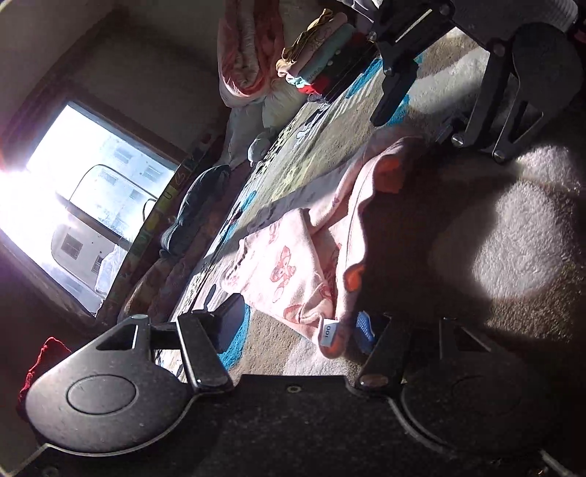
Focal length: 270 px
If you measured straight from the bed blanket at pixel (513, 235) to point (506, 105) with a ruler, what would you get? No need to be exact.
73 mm
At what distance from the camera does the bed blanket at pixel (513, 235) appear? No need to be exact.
92 mm
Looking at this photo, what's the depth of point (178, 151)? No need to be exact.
1773 mm
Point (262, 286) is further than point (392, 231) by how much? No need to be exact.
93 mm
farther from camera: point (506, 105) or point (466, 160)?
point (466, 160)
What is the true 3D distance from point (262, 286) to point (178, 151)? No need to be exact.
1838 mm
